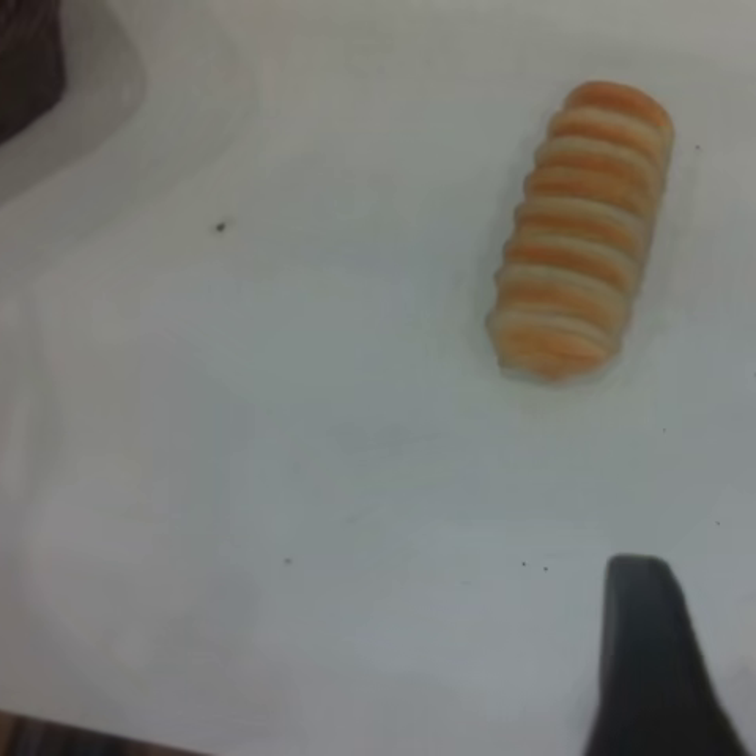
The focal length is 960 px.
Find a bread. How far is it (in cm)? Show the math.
Position in the image: (581, 229)
Edges: (538, 379), (626, 85)
Span in the image = sqrt((626 - 538)**2 + (379 - 85)**2) = 307 px
True span ~ 14.4 cm
Depth = focal length * true span / span in the image = 960 * 14.4 / 307 = 45.0 cm
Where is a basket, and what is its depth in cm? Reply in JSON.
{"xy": [0, 81], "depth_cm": 46.3}
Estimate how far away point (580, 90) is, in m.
0.455
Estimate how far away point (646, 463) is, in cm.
43.5
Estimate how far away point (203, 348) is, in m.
0.472
